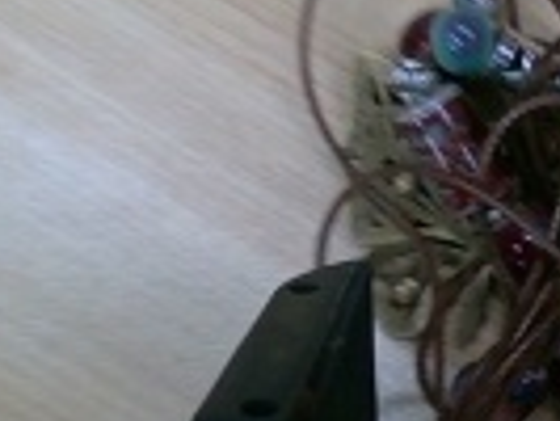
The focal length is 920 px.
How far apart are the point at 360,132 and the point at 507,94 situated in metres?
0.022

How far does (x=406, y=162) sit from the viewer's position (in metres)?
0.123

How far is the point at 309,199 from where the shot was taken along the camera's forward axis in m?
0.133

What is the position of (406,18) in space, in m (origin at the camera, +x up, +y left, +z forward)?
(0.026, -0.018, 0.127)

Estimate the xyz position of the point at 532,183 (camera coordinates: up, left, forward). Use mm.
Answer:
(4, -33, 116)

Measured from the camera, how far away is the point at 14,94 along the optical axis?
0.479 ft

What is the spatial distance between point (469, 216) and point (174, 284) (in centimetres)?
4.6

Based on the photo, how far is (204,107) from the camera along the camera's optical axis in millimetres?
137

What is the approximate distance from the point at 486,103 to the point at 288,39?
3.1 cm

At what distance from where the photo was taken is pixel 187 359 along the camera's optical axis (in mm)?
140

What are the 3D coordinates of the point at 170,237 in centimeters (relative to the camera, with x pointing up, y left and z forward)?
(-0.4, 1.5, 14.0)

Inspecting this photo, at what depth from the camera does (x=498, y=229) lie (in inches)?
4.56

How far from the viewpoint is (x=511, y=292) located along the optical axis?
0.380 feet

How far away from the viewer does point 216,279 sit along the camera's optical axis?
138mm

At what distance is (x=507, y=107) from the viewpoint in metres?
0.115

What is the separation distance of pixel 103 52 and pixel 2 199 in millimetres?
27

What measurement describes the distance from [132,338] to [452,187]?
0.178ft

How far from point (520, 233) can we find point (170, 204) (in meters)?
0.052
